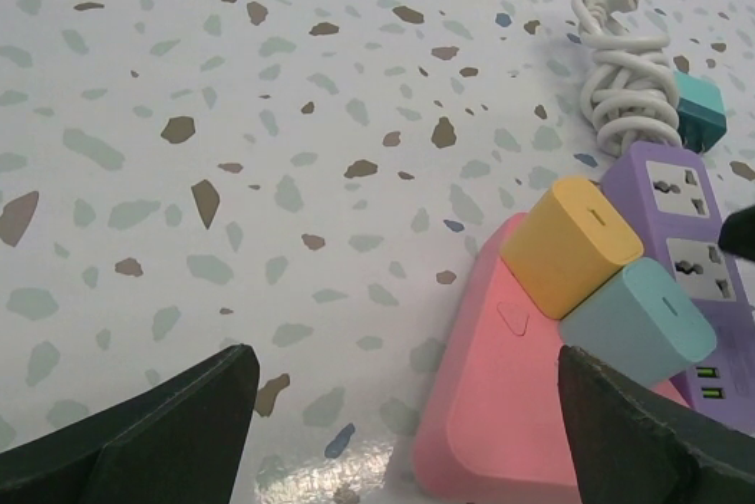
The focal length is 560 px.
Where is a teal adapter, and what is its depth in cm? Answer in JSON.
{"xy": [639, 322], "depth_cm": 20.1}
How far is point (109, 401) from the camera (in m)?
0.206
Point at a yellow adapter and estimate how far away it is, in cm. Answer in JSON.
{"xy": [571, 246], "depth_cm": 21.1}
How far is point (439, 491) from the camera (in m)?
0.194
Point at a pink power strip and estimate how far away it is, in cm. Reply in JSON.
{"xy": [493, 404], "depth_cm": 20.1}
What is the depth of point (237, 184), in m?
0.268
